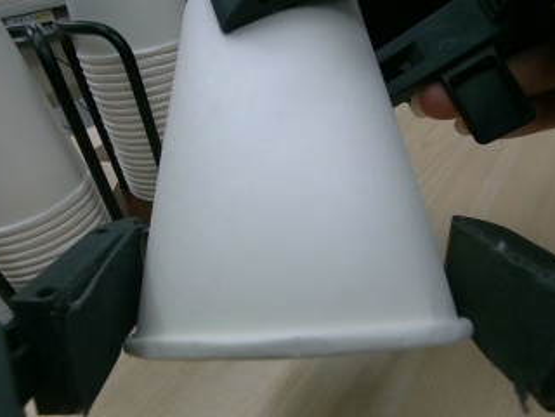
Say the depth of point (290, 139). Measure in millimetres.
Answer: 72 mm.
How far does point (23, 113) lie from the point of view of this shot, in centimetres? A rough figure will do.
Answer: 17 cm.
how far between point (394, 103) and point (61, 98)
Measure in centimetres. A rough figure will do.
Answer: 15 cm.
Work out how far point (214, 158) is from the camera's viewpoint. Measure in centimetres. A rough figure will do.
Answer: 7 cm.
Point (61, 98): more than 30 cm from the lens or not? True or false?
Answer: False.
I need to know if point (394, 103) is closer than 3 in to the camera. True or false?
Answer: False.
